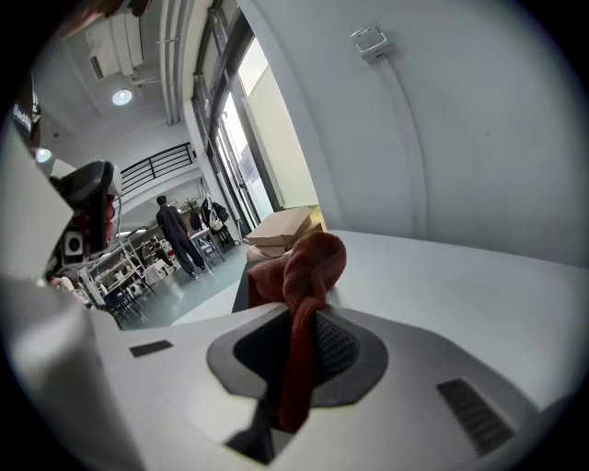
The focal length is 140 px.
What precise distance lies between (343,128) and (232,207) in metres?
3.318

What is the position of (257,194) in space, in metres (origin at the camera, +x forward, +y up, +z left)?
(1.724, 0.520, 0.514)

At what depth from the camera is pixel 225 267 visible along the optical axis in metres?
2.407

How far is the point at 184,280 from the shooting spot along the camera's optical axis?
253.9 cm

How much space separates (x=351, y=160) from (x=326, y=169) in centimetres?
9.5

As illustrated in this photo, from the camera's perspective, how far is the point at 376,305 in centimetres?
17.4

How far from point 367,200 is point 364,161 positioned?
0.117 meters

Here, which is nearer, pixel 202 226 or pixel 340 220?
pixel 340 220

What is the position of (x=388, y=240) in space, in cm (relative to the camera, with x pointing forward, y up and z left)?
(28.6, -1.4, -21.2)

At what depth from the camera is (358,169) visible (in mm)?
372

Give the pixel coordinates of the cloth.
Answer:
(305, 262)

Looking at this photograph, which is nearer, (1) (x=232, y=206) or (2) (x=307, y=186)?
(2) (x=307, y=186)

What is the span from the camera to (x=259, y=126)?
1.104m

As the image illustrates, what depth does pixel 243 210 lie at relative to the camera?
8.256 feet

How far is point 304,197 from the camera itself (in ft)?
3.734

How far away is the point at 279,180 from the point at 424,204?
47.98 inches

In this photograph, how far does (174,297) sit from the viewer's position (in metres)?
1.998

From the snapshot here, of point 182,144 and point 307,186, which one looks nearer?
point 307,186
